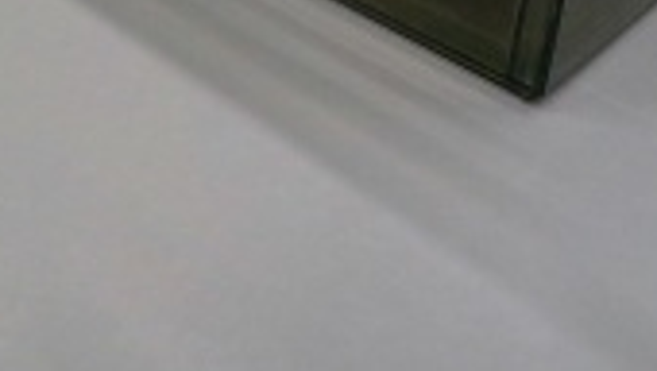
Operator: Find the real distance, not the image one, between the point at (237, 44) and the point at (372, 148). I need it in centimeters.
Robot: 5.0
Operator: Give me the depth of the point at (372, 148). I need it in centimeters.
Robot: 18.5
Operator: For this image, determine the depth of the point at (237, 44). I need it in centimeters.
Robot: 21.2
